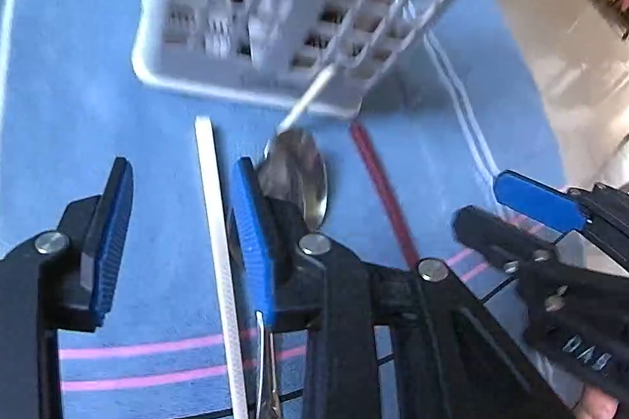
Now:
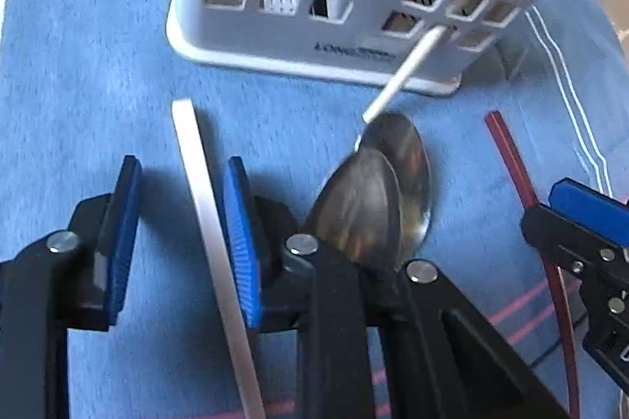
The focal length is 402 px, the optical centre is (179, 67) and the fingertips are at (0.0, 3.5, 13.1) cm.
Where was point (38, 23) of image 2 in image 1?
[36, 48]
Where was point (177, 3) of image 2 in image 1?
[142, 43]
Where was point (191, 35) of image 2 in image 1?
[153, 68]
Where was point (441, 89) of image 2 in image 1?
[343, 113]
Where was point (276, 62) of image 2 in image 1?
[213, 89]
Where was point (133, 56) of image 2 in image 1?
[108, 81]
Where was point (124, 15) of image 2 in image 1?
[102, 47]
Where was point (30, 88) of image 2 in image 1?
[32, 98]
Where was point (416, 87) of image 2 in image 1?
[319, 110]
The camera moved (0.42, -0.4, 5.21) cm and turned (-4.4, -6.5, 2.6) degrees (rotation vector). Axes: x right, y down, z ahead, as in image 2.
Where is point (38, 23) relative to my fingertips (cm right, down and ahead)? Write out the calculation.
In image 1: (36, 48)
Lens distortion: small
With the camera's turn undone = (36, 48) rotated by (4.4, 6.5, -2.6) degrees = (84, 23)
Parallax in x = 84 − 38 = 46 px
Pixels from centre = 84 − 179 = -95 px
Depth = (focal length × move right − pixels from centre × move ahead) / parallax = (402 × 0.42 − (-95) × 5.21) / 46 = (168.84 − (-494.95)) / 46 = 663.79 / 46 = 14.4 cm
Right of the camera ≈ -5.3 cm
Down from the camera ≈ -1.6 cm
From the fingertips = (right, down, depth) − fingertips = (-5.3, -1.6, 14.4) − (0.0, 3.5, 13.1) = (-5.3, -5.1, 1.3) cm
Is that point where the fingertips would close? no
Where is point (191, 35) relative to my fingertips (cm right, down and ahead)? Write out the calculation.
In image 1: (153, 68)
Lens distortion: small
With the camera's turn undone = (153, 68) rotated by (4.4, 6.5, -2.6) degrees = (198, 37)
Parallax in x = 198 − 191 = 7 px, too small to triangulate
Depth by eye ≈ 14.4 cm
Right of the camera = (x − centre x) × depth / focal length = (191 − 179) × 14.4 / 402 = 0.4 cm
Down from the camera = (y − centre y) × depth / focal length = (35 − 67) × 14.4 / 402 = -1.1 cm
From the fingertips = (right, down, depth) − fingertips = (0.4, -1.1, 14.4) − (0.0, 3.5, 13.1) = (0.4, -4.6, 1.3) cm
Is that point where the fingertips would close? no
